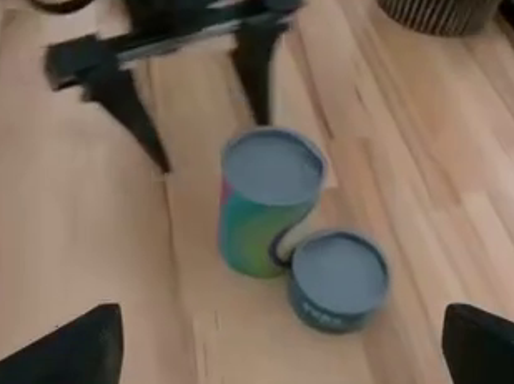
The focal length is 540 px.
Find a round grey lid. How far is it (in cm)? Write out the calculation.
Pixel: (338, 261)
Endpoints: (293, 273), (386, 273)
Size in the image = 386 − 293 = 93 px
Physical size ≈ 6.3 cm
Depth = focal length × physical size / size in the image = 540 × 6.3 / 93 = 36.6 cm
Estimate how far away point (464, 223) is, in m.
0.422
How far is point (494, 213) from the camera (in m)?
0.430
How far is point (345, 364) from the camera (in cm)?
34.8
